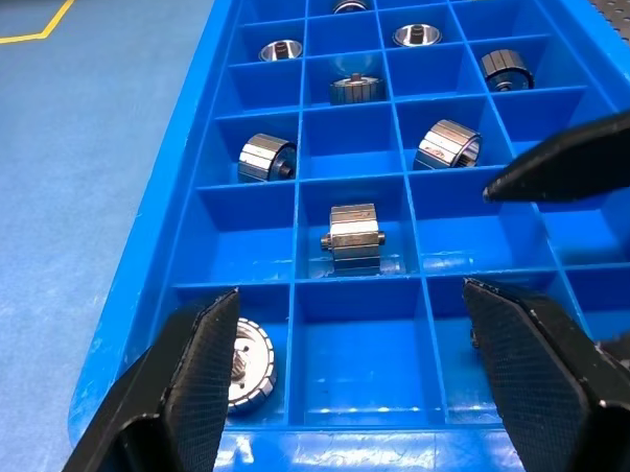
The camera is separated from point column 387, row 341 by 0.193 metres.
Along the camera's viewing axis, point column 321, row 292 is 0.181 metres out.
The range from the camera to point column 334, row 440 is 0.115 metres.
